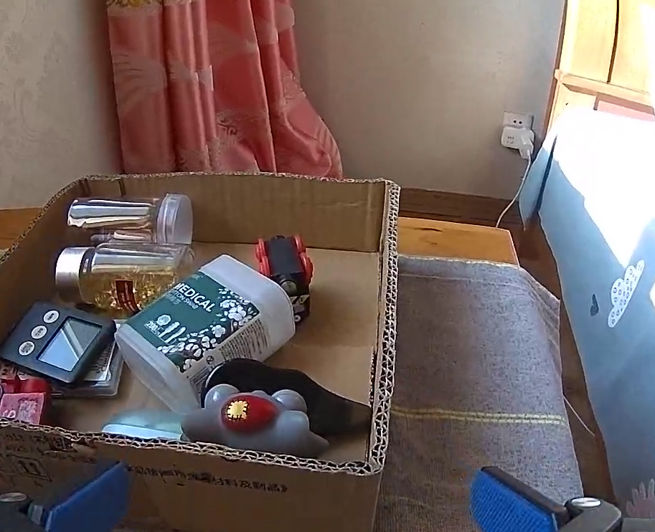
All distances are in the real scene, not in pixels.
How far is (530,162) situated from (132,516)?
4.399 feet

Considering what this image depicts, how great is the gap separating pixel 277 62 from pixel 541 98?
0.755 meters

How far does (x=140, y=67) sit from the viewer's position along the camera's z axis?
816 mm

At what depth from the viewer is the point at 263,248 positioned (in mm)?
329

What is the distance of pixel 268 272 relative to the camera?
31.2 centimetres

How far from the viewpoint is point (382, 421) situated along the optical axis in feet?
0.679

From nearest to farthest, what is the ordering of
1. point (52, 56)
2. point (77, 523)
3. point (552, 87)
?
point (77, 523)
point (52, 56)
point (552, 87)

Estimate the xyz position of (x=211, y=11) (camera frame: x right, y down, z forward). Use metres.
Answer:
(-0.206, -0.480, 0.896)

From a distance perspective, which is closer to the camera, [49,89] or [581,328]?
[49,89]

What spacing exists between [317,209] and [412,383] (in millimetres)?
152

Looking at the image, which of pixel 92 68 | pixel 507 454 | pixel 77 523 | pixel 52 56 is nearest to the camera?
pixel 77 523

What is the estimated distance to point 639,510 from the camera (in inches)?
23.56

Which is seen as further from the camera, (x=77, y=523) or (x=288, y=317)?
(x=288, y=317)

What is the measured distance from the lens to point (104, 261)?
13.12 inches

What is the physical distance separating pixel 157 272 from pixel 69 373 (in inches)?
3.51

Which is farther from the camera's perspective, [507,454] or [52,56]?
[52,56]

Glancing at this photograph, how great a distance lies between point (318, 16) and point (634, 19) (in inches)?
31.11

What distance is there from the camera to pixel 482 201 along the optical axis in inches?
60.71

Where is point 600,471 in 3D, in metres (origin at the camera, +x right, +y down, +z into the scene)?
(0.459, 0.323, 0.755)

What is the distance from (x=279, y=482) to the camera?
0.191m

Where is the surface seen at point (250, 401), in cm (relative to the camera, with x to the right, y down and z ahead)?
(-3.0, 5.3, 20.4)

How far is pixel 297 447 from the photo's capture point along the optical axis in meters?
0.196

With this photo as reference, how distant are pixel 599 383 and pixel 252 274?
74.9 cm
